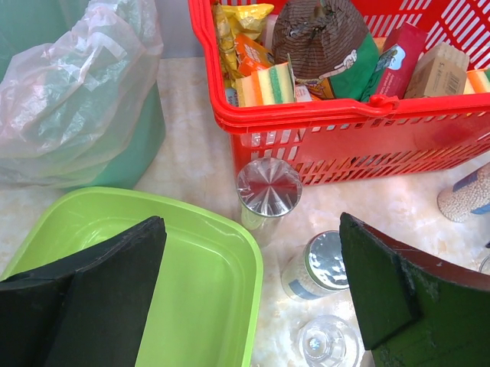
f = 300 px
A grasp on the silver-lidded jar at pixel (269, 187) requires a jaw opening of about 62 mm.
In camera coordinates, the silver-lidded jar at pixel (269, 187) has a depth of 310 mm.
The range from the camera to the small bottle at pixel (463, 200) is 440 mm.
From where the picture was taken, the lime-green tray is about 386 mm away.
